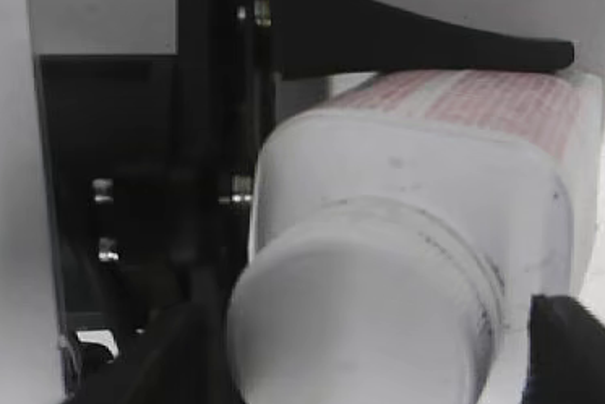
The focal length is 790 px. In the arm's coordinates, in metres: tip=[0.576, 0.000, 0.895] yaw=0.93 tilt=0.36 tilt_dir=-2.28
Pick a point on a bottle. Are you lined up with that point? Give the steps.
Bottle: pixel (425, 203)
Going straight down, the gripper lands at: (369, 357)
Offset right in the picture ≈ 0.005 m
Offset up in the picture ≈ 0.022 m
Picture right, in the arm's axes = (cos(yaw), sin(yaw)) = (cos(0.93), sin(0.93)) = (0.598, 0.802)
Picture up, in the arm's axes = (-sin(yaw), cos(yaw)) = (-0.802, 0.598)
Move = offset right · picture right + offset up · picture up = 0.005 · (0.598, 0.802) + 0.022 · (-0.802, 0.598) = (-0.015, 0.017) m
Goal = tip + move = (0.576, 0.000) + (-0.015, 0.017) = (0.561, 0.017) m
Distance to move = √((-0.015)² + 0.017²) = 0.023 m
Lined up (within 0.02 m)? 0.023 ≥ 0.02, so no
